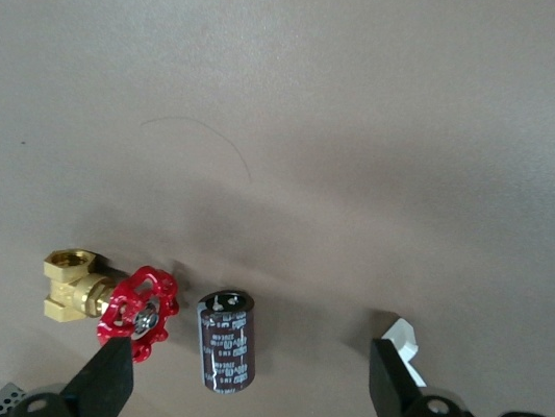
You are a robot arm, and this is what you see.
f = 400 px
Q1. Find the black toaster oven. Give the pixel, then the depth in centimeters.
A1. I don't see a black toaster oven.

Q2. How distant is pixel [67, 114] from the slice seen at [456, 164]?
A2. I don't see a slice.

